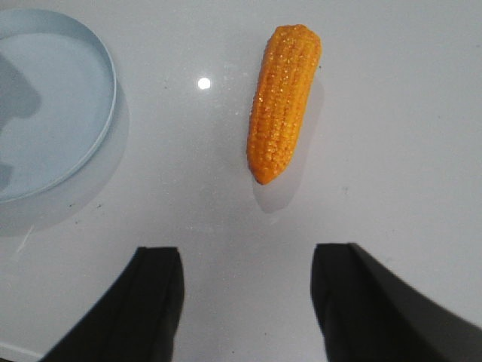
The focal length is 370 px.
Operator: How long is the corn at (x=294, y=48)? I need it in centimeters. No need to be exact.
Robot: approx. 13 cm
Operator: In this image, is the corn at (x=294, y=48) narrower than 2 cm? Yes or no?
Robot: no
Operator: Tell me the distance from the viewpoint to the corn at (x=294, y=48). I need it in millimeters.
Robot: approx. 296 mm
